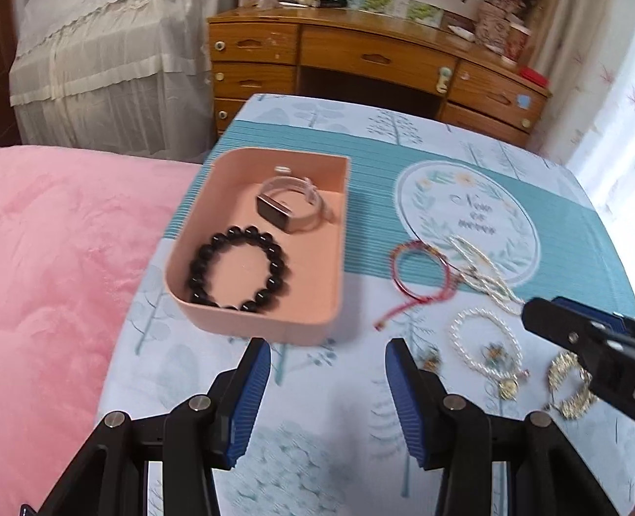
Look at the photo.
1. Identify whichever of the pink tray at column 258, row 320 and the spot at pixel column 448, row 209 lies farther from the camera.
The spot at pixel column 448, row 209
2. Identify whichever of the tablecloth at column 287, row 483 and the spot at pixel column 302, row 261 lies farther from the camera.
The spot at pixel column 302, row 261
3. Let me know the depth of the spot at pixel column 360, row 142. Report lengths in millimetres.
396 mm
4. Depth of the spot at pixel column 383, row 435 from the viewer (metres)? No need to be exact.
0.19 m
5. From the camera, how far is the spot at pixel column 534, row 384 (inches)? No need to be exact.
8 in
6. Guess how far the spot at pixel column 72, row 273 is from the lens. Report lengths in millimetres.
381 mm
